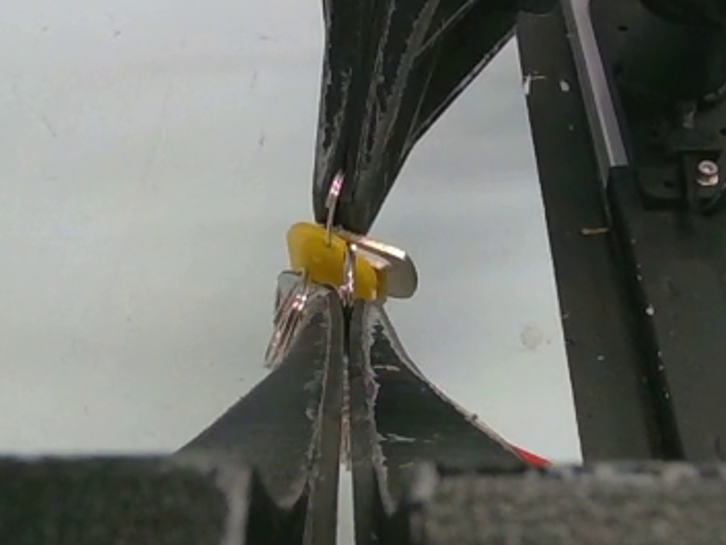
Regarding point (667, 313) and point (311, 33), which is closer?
point (667, 313)

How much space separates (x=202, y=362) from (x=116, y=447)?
0.182 feet

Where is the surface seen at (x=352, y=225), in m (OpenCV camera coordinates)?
(-0.002, -0.010, 0.173)

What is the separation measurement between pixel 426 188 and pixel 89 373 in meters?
0.208

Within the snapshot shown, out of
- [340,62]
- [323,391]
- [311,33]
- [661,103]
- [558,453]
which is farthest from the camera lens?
[311,33]

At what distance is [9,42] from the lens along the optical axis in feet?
1.862

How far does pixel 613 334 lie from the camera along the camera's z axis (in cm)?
40.4

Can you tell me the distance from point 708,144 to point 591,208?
0.243ft

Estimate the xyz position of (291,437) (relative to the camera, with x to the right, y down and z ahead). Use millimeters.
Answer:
(-8, 17, 86)

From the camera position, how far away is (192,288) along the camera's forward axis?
0.424m

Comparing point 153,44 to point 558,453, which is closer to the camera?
point 558,453

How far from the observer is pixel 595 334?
0.404m

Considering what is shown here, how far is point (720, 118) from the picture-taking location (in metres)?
0.461

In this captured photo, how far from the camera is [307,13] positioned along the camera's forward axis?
570mm

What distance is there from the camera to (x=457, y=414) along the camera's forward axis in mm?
95

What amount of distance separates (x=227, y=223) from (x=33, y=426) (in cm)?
14.6

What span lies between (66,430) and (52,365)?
39 millimetres

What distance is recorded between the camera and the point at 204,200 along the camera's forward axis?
1.518 ft

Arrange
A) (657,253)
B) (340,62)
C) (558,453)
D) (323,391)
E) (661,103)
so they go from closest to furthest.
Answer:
(323,391) → (340,62) → (558,453) → (657,253) → (661,103)

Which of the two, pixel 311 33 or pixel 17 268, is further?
pixel 311 33

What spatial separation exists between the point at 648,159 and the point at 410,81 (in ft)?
1.038

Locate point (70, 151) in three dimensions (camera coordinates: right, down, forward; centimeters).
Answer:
(-18.2, -7.6, 49.3)

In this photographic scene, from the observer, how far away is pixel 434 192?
0.460m
